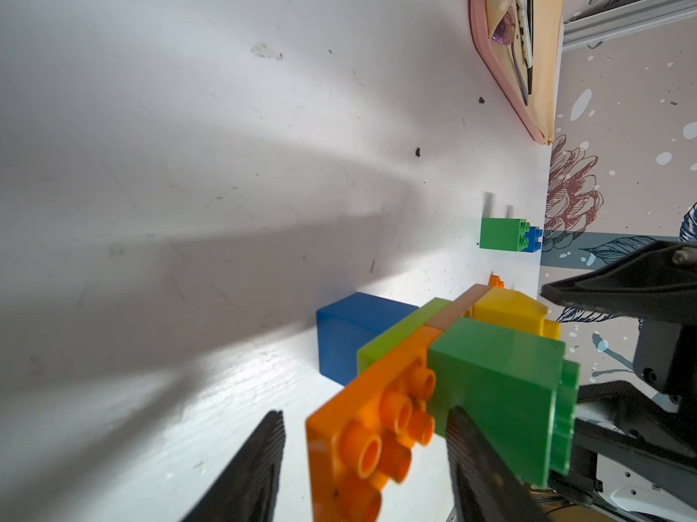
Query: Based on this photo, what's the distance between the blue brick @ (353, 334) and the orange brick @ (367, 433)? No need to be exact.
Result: 2 in.
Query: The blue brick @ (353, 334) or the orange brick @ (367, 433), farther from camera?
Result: The blue brick.
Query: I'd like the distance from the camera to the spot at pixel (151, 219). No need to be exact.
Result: 3 in.
